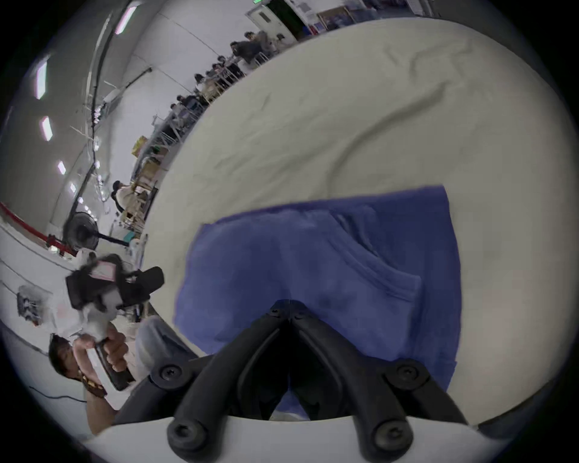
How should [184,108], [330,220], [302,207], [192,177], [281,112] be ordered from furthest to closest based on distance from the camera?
[184,108] > [192,177] > [281,112] > [302,207] > [330,220]

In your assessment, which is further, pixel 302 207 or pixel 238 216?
pixel 238 216

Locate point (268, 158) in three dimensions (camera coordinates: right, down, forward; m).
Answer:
(-0.030, -0.109, 0.237)

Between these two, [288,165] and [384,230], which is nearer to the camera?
[384,230]

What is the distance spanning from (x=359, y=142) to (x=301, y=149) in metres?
0.076

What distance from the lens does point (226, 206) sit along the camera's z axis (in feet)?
0.836

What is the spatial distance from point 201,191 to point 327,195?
303mm

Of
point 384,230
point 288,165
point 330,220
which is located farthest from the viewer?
point 288,165

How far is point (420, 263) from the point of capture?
0.100m

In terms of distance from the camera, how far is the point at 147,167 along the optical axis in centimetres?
603.0

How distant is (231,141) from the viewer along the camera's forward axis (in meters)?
0.354

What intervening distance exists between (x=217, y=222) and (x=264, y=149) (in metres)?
0.136

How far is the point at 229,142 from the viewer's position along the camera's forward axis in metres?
0.359

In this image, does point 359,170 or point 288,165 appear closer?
point 359,170

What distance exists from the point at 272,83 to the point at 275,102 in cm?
19.8

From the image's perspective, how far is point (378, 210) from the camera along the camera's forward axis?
12.7cm

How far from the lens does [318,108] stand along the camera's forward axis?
0.711 ft

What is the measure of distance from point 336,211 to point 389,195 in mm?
49

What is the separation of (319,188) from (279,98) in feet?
0.997

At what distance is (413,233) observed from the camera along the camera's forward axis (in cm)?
10.7

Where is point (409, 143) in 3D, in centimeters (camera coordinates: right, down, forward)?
(11.5, -8.5, 12.4)

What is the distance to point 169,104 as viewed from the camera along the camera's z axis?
5706 millimetres

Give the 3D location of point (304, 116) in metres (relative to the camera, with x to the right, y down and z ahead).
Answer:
(0.024, -0.180, 0.228)
